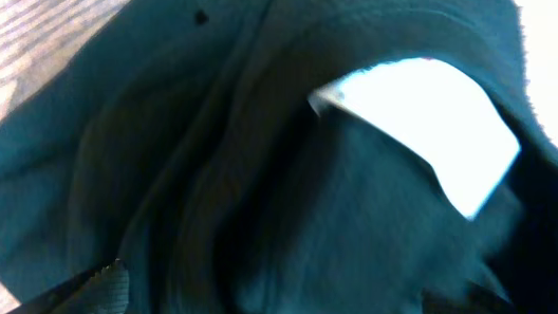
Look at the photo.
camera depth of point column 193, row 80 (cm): 15.5
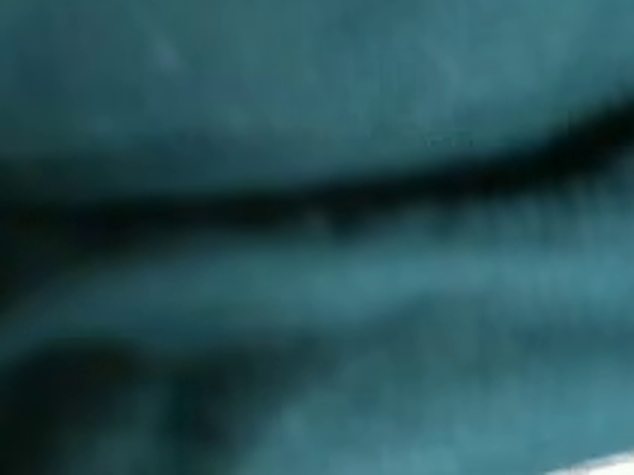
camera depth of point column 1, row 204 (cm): 12.7
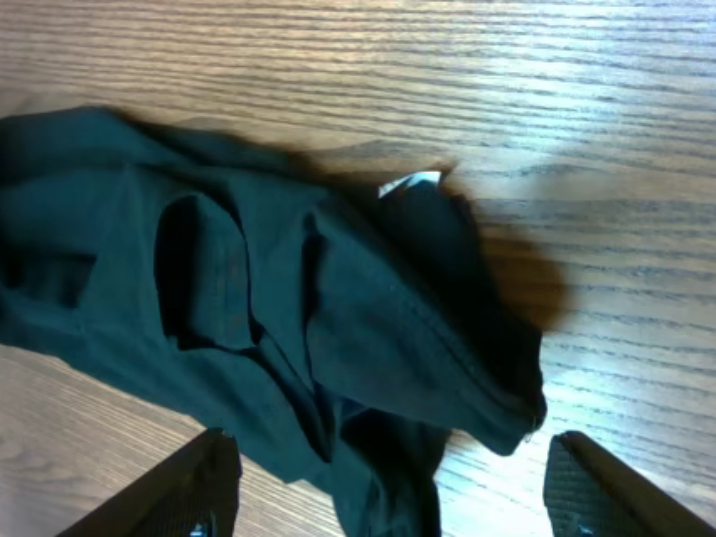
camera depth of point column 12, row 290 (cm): 31.8
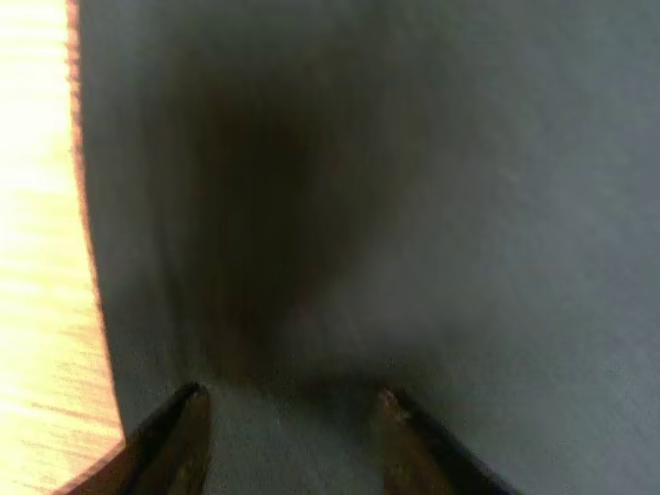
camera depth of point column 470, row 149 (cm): 9.7
